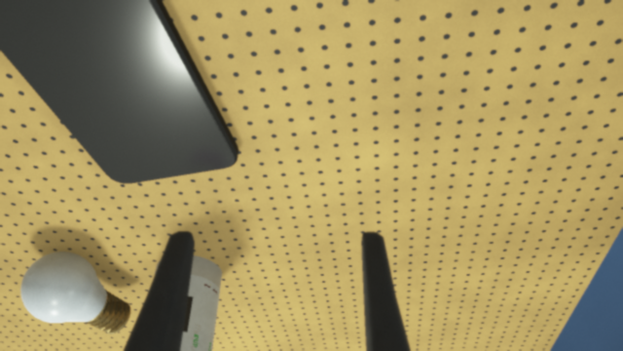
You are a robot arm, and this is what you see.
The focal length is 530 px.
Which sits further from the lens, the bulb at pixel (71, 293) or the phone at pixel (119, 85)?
The bulb
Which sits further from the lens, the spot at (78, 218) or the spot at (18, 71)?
The spot at (78, 218)
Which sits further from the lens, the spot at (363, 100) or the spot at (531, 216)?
The spot at (531, 216)
